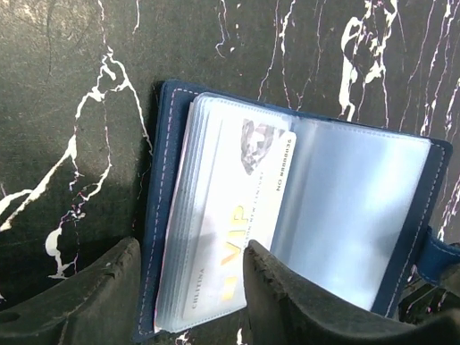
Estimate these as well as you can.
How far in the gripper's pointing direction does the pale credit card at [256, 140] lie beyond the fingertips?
around 1.6 inches
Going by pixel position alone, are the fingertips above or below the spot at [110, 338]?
above
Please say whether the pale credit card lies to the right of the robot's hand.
yes
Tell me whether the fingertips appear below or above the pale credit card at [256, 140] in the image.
below
